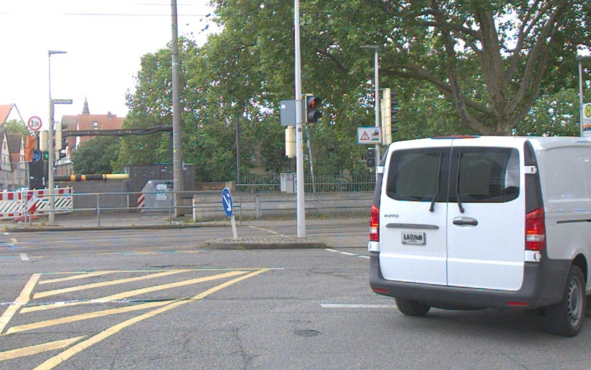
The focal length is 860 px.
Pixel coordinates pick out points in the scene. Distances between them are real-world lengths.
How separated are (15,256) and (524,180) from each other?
11381mm

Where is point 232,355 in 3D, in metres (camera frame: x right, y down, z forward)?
(-0.55, 1.42, 7.53)

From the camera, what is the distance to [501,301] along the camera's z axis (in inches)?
310

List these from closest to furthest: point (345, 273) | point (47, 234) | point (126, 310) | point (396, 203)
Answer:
point (396, 203) < point (126, 310) < point (345, 273) < point (47, 234)

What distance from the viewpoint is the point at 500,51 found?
3942 centimetres

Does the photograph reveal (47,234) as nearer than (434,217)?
No

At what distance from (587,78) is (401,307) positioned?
29744 millimetres

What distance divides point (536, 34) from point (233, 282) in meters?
30.4

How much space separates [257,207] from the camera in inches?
1107

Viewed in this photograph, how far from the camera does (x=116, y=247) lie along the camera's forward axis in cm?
1771

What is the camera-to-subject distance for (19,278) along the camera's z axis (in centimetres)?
1262

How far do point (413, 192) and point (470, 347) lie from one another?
1.96 m

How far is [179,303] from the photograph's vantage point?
1017 centimetres

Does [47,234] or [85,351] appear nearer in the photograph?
[85,351]

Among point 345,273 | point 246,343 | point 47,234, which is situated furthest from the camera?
point 47,234

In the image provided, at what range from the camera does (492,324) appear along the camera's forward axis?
27.6ft

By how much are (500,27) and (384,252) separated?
33560 millimetres

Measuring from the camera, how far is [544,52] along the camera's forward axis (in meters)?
36.9

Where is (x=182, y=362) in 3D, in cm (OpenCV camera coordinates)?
(-94, 141, 712)

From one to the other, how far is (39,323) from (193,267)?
5186 millimetres

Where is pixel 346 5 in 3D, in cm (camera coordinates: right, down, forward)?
(165, -559, 2827)

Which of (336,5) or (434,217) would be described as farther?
(336,5)

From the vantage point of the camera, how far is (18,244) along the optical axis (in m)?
18.9
